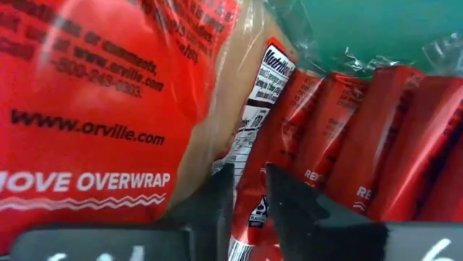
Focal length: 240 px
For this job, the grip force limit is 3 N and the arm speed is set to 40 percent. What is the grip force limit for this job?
3 N
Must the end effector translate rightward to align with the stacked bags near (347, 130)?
yes
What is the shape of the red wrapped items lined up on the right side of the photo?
The red wrapped items are long and narrow, like sticks.
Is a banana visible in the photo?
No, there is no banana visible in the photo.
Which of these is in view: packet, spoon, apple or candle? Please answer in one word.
Packet
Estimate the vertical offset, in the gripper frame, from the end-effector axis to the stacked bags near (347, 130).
up 2 cm
